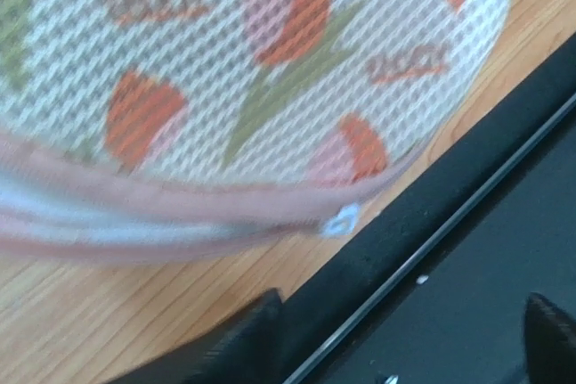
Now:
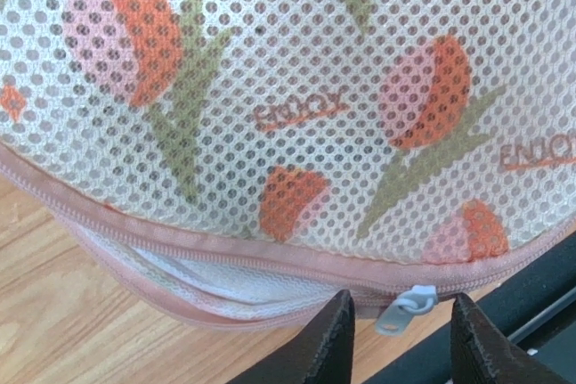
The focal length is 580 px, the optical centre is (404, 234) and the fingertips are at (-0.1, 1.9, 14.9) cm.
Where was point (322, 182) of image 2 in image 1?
[180, 100]
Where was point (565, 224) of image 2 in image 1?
[435, 135]
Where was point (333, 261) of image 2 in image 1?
[196, 197]
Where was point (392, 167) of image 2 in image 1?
[256, 85]
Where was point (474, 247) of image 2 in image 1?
[358, 163]
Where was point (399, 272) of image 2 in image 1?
[282, 198]
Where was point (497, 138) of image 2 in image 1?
[362, 52]
